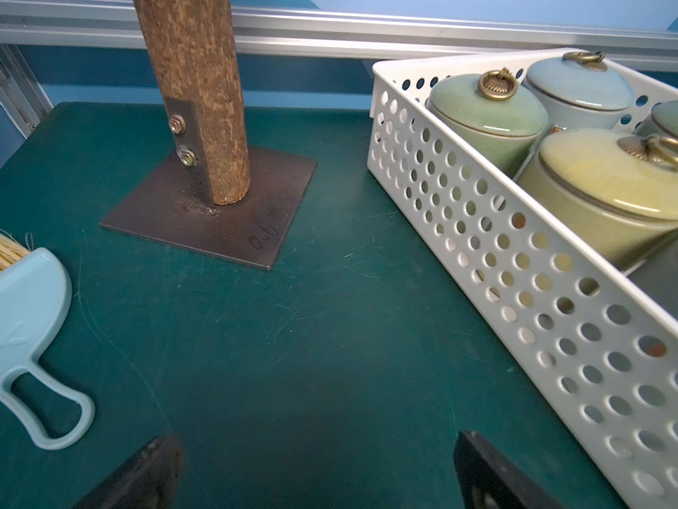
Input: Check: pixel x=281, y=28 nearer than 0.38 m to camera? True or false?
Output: true
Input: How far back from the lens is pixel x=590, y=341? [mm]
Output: 135 mm
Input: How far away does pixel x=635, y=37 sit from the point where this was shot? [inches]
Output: 13.9 in
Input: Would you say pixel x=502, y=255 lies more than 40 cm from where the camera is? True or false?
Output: false
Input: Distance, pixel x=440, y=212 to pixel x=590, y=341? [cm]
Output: 11.0 cm
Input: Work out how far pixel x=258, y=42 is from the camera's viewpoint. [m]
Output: 0.279 m
